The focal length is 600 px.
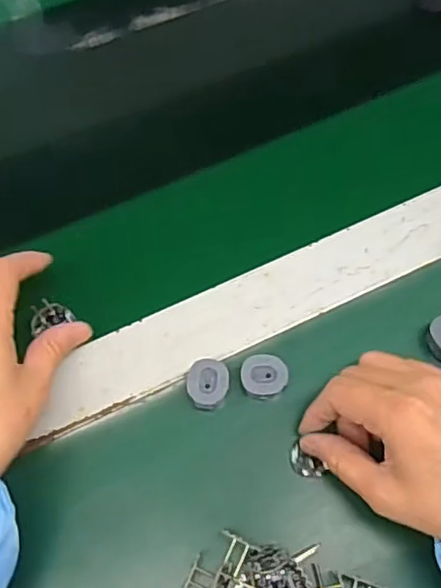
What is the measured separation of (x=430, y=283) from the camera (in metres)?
0.409

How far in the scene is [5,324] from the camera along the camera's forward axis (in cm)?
32.0

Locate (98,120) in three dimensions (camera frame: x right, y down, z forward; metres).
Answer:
(-0.171, -0.242, 0.846)

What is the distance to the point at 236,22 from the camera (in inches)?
33.59

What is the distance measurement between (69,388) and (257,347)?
4.78 inches

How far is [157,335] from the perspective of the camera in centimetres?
39.4

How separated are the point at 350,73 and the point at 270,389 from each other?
2.351 feet

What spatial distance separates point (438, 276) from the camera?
0.410m

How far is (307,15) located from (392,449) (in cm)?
75.5

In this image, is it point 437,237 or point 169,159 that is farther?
point 169,159

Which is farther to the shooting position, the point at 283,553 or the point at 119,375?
the point at 119,375

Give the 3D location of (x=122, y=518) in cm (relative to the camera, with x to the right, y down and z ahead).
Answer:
(-5.7, 13.0, 34.7)

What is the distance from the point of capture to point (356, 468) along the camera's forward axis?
32.4 centimetres

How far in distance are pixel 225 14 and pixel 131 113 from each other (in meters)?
0.188

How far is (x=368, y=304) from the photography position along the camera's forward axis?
1.313 feet

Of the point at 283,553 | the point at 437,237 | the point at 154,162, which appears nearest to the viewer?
the point at 283,553

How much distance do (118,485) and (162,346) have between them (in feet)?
0.296

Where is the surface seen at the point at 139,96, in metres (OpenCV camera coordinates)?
(-0.114, -0.279, 0.857)

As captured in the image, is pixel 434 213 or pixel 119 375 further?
pixel 434 213

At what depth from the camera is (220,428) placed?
1.206ft

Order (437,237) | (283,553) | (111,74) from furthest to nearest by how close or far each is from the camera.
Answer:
(111,74) > (437,237) > (283,553)

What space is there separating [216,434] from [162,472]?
0.129 ft

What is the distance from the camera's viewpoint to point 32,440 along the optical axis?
0.365m
